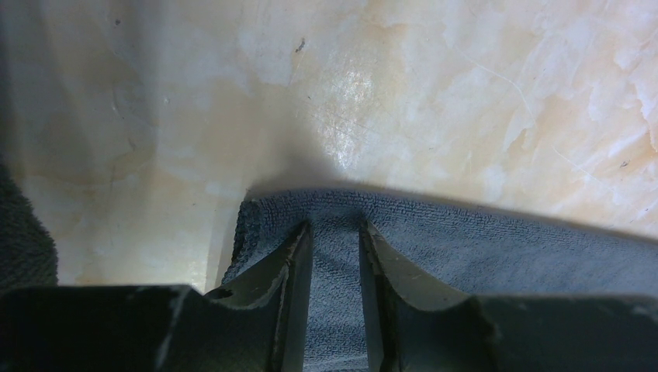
Question: How far is the slate towel at x=490, y=252 in front of your fingers, counting only the direction they point, in mm?
Answer: approximately 16 millimetres

Question: Do I correct left or right to get aligned with the slate towel at x=490, y=252?
Answer: right

